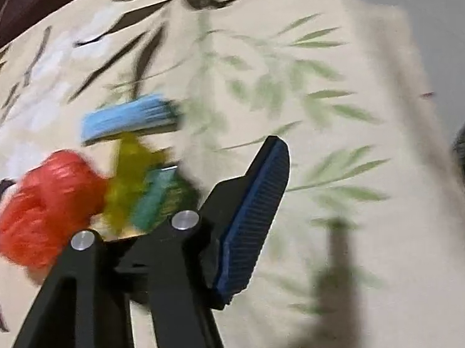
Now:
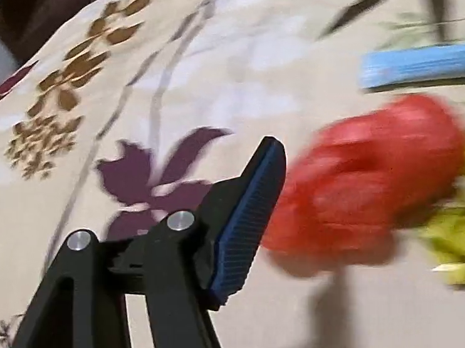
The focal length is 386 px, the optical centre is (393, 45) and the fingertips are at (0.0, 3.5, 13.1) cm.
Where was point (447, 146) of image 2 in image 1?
[77, 191]
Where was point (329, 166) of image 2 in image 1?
[18, 204]
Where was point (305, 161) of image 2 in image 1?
[11, 201]
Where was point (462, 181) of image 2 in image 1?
[96, 217]
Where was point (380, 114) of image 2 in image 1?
[42, 167]
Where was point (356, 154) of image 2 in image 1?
[31, 196]
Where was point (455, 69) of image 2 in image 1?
[123, 125]
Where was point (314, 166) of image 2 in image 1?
[12, 205]
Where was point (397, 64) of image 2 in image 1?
[92, 123]
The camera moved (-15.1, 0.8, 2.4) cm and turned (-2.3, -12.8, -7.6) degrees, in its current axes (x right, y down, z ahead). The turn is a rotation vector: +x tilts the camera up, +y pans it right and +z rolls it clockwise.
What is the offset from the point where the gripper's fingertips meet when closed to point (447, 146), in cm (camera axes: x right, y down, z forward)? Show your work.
In image 1: (77, 191)
Lens distortion: too large to triangulate
Depth ≈ 13.8 cm
Right of the camera = (x - centre x) · depth / focal length = (447 - 393) · 13.8 / 386 = 1.9 cm
Down from the camera = (y - centre y) · depth / focal length = (146 - 45) · 13.8 / 386 = 3.6 cm
Offset = (right, down, depth) - fingertips = (1.9, 3.6, 13.8) - (0.0, 3.5, 13.1) = (1.9, 0.1, 0.7) cm
Would closing now pinch that exact spot? maybe
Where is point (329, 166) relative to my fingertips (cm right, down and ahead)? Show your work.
In image 1: (18, 204)
Lens distortion: too large to triangulate
Depth ≈ 13.6 cm
Right of the camera ≈ -2.4 cm
Down from the camera ≈ 4.5 cm
Offset = (right, down, depth) - fingertips = (-2.4, 4.5, 13.6) - (0.0, 3.5, 13.1) = (-2.4, 1.0, 0.5) cm
Would closing now pinch that exact spot? maybe
